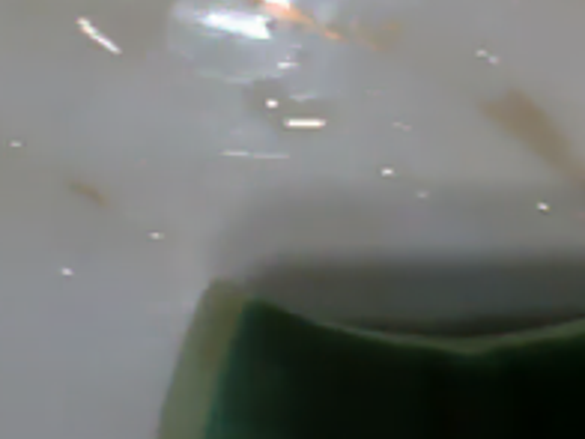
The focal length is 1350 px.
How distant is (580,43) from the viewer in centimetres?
23.5

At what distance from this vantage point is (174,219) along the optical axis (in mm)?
236

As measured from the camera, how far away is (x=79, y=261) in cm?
23.6

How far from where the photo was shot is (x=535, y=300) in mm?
239

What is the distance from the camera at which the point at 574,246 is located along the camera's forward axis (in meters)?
0.238

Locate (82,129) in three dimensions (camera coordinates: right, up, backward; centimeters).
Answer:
(-3.7, 1.6, -23.4)

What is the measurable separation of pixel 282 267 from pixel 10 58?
0.060 m

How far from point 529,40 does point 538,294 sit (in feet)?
0.146

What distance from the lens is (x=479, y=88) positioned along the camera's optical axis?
23.5 cm

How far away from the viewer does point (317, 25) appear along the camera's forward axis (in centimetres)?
23.4

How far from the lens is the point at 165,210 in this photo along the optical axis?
9.29 inches

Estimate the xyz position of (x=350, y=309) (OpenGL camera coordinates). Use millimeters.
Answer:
(10, -16, -238)

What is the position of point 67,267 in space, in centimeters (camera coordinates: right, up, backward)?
(-4.0, -0.8, -23.6)

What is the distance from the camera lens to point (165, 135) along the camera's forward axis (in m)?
0.235
